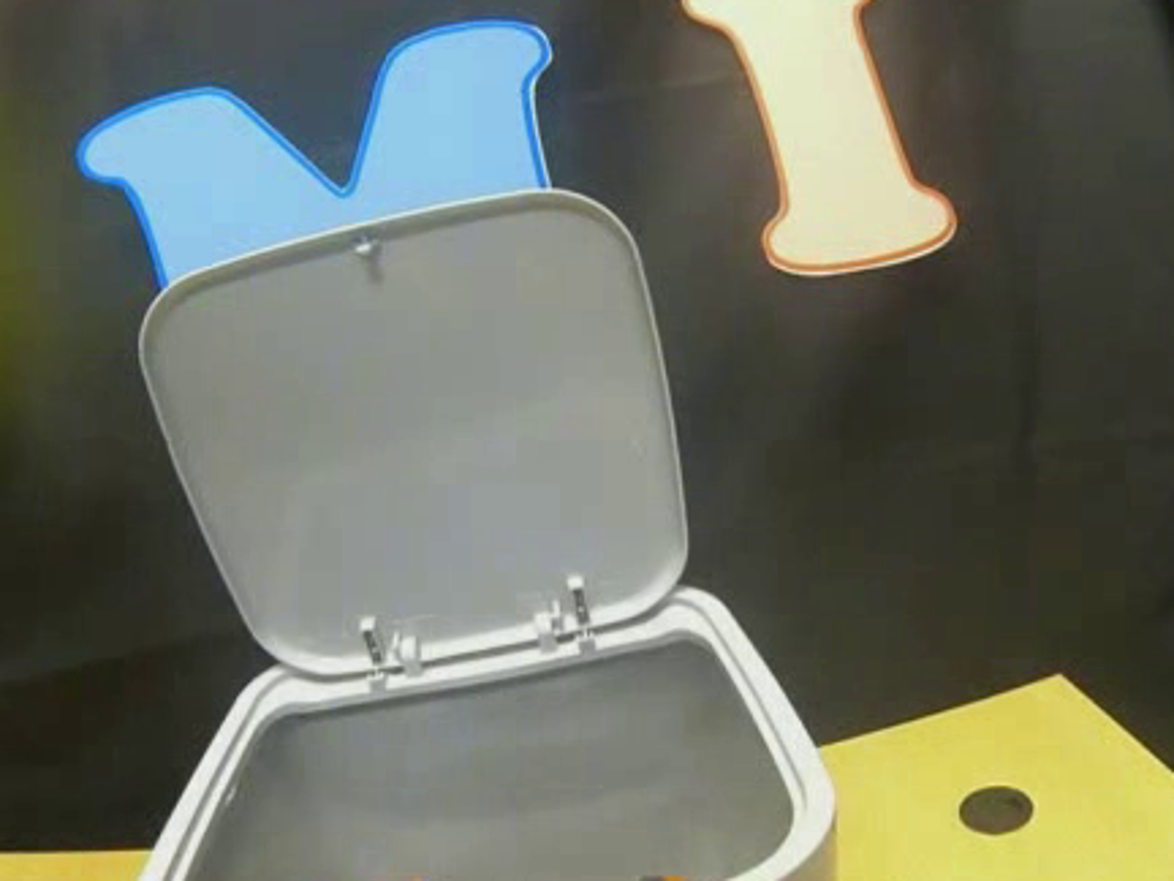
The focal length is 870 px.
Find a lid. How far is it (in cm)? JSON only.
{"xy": [408, 379], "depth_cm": 31.8}
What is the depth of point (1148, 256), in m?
0.58
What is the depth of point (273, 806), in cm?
32.4
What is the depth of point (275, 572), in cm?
35.4
